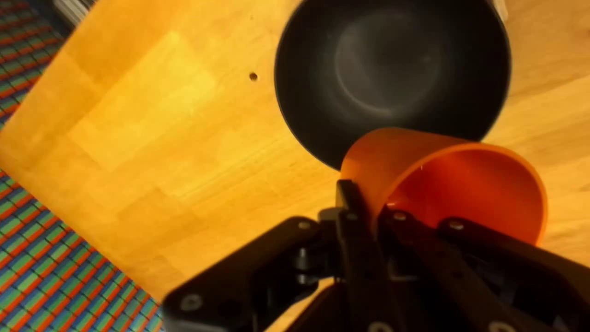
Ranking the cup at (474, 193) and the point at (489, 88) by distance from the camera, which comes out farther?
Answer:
the point at (489, 88)
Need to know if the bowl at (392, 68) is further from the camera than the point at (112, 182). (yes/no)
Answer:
no
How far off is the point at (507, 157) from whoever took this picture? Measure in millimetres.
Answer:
139 mm
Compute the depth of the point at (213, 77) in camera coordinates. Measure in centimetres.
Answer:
37.3 cm
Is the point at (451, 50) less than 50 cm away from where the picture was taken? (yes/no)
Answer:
yes
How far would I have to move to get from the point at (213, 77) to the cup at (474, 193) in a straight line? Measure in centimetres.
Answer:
29.1 cm
